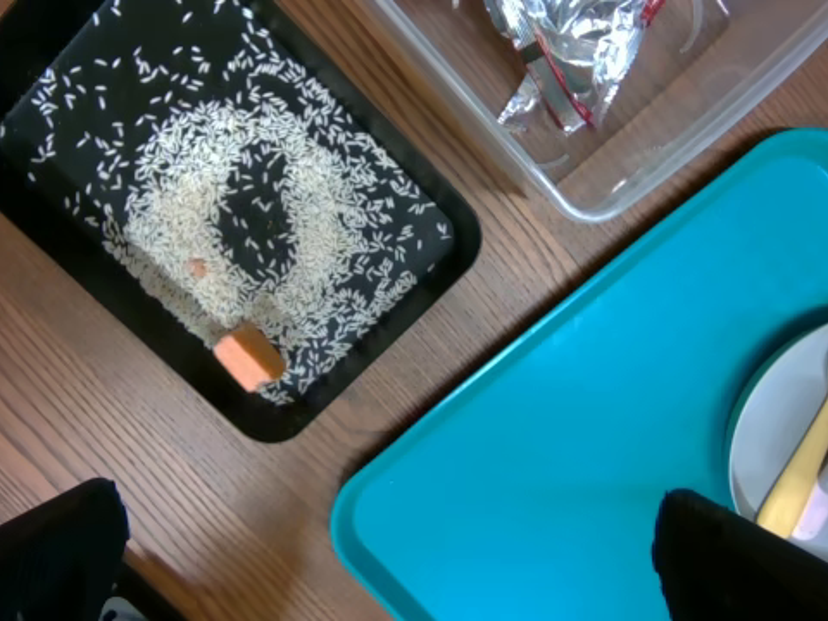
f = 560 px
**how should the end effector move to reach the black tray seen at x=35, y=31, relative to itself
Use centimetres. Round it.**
20 centimeters to the left / 8 centimeters up / 27 centimeters forward.

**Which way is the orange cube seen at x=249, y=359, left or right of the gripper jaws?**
Left.

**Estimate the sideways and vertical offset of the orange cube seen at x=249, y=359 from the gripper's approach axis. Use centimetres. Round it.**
8 centimeters to the left / 9 centimeters down.

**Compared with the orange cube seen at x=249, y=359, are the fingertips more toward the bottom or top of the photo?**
Bottom.

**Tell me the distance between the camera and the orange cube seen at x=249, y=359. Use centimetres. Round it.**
32 centimeters.

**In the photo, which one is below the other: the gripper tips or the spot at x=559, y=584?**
The spot at x=559, y=584.

